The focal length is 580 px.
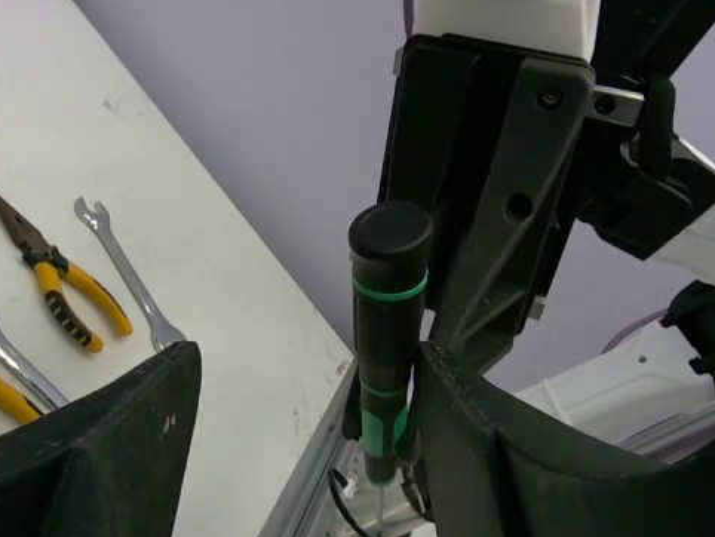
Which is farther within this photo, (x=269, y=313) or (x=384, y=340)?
(x=269, y=313)

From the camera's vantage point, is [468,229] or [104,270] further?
[104,270]

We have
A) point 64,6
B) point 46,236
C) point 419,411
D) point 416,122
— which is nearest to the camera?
point 419,411

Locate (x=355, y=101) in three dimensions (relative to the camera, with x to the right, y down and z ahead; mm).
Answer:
(-4, -219, 770)

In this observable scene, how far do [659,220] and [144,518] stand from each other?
0.871 feet

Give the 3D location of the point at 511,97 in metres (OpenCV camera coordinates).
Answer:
(0.045, -0.051, 0.176)

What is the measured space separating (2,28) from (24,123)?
142 mm

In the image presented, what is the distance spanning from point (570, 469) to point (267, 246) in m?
0.750

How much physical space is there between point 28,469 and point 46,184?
0.522m

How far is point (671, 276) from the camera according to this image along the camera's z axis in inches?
29.56

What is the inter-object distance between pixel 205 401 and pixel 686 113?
638mm

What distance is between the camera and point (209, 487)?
1.521 feet

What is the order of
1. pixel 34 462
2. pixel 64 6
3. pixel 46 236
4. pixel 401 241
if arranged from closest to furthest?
pixel 34 462 → pixel 401 241 → pixel 46 236 → pixel 64 6

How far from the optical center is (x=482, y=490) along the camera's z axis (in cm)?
8.0

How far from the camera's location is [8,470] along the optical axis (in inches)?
2.53

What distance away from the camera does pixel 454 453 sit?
0.098 metres

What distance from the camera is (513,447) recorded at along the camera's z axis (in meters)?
0.078

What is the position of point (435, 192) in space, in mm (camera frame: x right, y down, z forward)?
(23, -23, 179)

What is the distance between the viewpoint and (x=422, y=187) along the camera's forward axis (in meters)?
0.180

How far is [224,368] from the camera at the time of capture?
56.9cm

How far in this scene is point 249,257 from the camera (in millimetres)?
741

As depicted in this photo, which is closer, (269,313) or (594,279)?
(269,313)

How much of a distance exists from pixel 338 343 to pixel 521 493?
745 millimetres
